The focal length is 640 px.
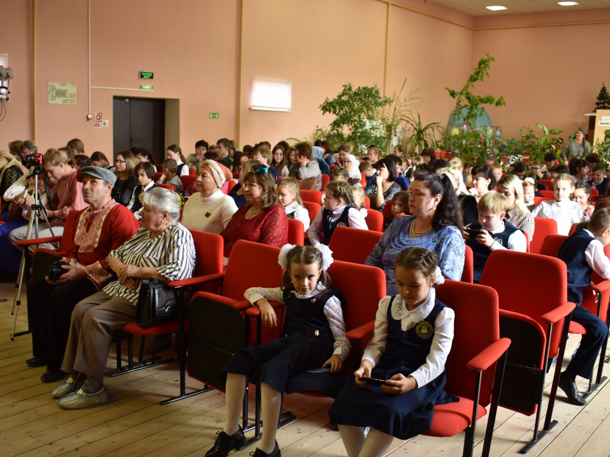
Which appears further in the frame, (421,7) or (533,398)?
(421,7)

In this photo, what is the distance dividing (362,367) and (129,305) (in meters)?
1.55

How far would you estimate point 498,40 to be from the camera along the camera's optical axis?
17.6 metres

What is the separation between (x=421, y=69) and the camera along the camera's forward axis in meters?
16.1

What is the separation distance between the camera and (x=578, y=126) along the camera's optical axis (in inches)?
660

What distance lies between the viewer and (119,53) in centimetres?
981

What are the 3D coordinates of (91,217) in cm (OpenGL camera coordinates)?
(-135, 7, -398)

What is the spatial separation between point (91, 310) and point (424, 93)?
46.9 ft

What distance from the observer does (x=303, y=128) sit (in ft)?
43.7

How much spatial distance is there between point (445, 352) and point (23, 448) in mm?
1984

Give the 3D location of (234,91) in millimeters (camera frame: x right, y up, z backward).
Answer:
(-1297, 2517, -11684)

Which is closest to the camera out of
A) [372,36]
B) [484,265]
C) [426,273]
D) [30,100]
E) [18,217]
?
[426,273]

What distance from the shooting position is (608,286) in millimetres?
3575

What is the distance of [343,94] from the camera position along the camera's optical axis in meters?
11.9

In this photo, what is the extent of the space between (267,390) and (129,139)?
8651 millimetres

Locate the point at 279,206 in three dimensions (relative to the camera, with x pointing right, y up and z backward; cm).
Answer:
(-17, 15, -418)

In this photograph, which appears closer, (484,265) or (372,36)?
(484,265)

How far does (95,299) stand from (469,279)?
6.84 feet

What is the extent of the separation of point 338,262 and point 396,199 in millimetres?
1535

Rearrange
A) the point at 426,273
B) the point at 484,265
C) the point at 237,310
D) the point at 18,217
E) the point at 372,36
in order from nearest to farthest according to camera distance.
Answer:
the point at 426,273 < the point at 237,310 < the point at 484,265 < the point at 18,217 < the point at 372,36

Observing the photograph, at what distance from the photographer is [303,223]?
4.46 m

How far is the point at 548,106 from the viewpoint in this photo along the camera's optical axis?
17.1 m

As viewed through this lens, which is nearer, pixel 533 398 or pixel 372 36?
pixel 533 398
